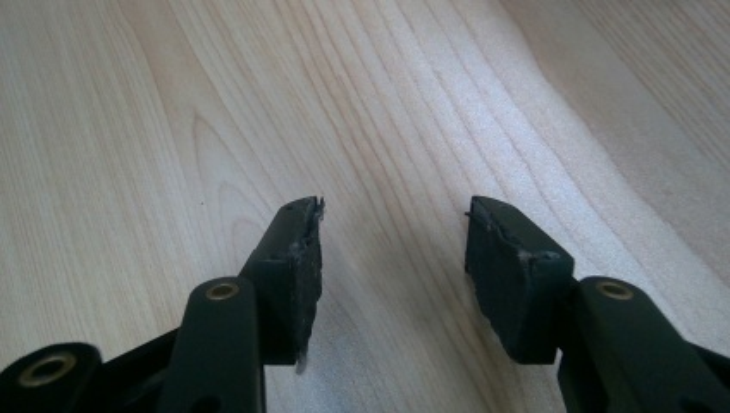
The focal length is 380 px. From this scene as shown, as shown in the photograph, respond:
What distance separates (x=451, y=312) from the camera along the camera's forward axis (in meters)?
0.110

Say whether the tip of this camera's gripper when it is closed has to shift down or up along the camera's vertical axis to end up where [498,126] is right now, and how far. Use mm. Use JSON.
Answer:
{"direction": "up", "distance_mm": 31}

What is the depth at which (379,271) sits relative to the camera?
0.117 metres

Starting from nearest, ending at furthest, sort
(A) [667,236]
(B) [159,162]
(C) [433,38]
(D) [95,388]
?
(D) [95,388] → (A) [667,236] → (C) [433,38] → (B) [159,162]

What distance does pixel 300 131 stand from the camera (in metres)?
0.132

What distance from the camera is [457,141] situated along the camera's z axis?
0.384 feet

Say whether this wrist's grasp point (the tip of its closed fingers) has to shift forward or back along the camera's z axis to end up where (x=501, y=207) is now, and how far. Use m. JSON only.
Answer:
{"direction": "back", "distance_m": 0.026}

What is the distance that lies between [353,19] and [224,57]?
2.09 inches

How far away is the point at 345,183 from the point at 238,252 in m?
0.045

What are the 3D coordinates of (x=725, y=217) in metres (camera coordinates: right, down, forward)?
(0.094, 0.003, 0.097)

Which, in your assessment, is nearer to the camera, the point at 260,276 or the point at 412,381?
the point at 260,276

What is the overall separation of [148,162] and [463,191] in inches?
4.76

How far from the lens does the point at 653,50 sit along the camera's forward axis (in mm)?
107

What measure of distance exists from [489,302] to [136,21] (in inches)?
7.12

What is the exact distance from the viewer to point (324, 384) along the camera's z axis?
116mm

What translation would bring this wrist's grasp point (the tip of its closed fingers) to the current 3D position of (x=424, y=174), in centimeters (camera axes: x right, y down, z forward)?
(1.0, -1.6, 0.6)

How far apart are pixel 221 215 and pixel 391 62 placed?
0.081 m

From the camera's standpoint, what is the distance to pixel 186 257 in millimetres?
136

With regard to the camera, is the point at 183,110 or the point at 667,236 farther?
the point at 183,110

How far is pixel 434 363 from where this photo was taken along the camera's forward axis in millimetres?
109

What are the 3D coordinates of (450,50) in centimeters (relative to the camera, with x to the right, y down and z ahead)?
(2.8, -5.1, 12.2)

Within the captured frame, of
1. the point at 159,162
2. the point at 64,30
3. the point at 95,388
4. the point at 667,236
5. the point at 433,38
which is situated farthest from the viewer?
the point at 64,30

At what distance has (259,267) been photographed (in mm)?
70

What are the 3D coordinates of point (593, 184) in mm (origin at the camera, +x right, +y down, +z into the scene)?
(65, -6, 105)

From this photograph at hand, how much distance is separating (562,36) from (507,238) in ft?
0.253

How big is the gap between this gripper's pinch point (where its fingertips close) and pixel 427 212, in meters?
0.012
